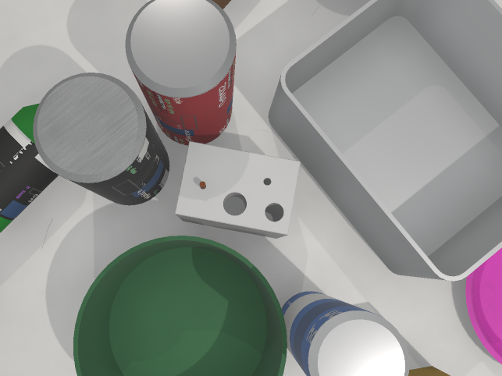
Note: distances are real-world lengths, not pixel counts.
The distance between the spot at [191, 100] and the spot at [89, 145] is 7cm.
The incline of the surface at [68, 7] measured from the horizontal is 0 deg.
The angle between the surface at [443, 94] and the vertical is 90 deg.
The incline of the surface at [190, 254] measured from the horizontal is 0 deg.
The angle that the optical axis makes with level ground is 80 deg.
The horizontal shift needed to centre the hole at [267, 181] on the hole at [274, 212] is 2cm.
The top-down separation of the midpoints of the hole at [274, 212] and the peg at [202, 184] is 5cm.
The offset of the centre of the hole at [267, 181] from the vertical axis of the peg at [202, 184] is 4cm.
